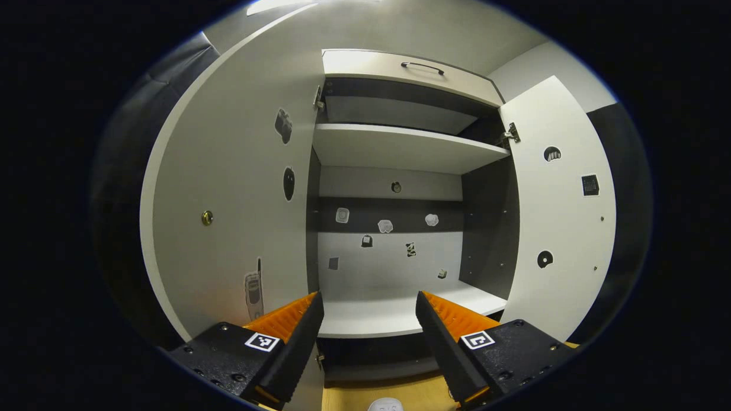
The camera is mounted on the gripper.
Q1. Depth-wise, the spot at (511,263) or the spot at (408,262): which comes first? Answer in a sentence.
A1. The closer one is the spot at (511,263).

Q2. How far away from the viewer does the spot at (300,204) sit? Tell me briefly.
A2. Maybe 260 millimeters.

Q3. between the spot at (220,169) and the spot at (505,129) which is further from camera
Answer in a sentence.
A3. I'd go with the spot at (505,129).

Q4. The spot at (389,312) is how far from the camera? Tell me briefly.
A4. About 384 millimeters from the camera.

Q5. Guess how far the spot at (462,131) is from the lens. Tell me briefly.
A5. 586 millimeters from the camera.

